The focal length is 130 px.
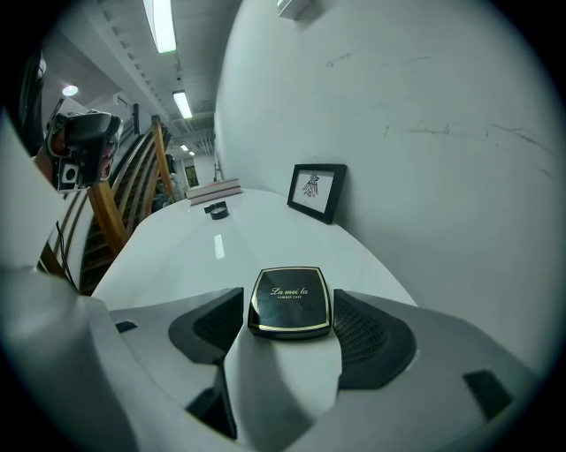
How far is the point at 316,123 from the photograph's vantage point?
24.3 centimetres

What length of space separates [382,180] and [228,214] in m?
0.363

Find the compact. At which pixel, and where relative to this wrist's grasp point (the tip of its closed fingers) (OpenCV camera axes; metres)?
(289, 301), offset (0.011, 0.004, -0.015)

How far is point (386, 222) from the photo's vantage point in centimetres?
18.0

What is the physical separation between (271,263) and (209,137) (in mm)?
5263

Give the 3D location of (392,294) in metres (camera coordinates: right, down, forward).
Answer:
(0.112, 0.072, 0.107)

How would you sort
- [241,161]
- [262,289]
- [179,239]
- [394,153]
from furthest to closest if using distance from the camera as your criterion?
[241,161]
[179,239]
[394,153]
[262,289]

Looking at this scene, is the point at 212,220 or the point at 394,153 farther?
the point at 212,220

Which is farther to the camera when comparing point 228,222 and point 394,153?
point 228,222

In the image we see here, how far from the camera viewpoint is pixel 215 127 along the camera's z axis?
249.7 cm

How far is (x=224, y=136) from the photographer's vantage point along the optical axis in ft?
4.944

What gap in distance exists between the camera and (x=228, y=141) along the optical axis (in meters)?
1.275

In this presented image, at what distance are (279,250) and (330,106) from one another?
0.279 m

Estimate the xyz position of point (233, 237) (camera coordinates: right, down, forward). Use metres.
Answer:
(-0.098, 0.023, 0.247)

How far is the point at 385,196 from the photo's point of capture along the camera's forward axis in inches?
6.79

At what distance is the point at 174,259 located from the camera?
191 mm

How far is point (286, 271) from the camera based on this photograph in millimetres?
108

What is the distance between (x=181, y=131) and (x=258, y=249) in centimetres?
501.0
